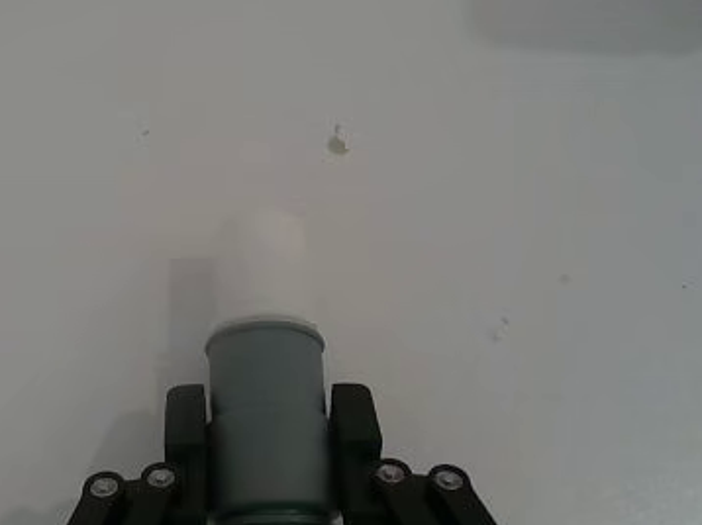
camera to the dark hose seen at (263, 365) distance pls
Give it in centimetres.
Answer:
15.8 cm.
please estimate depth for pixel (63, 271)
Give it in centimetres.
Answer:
18.0 cm.
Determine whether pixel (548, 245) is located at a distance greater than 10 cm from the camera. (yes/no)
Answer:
Yes.
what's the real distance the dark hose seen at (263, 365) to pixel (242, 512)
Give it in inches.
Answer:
1.2 in.
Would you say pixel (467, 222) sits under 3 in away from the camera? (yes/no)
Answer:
No.
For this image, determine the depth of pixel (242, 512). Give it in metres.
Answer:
0.145 m.
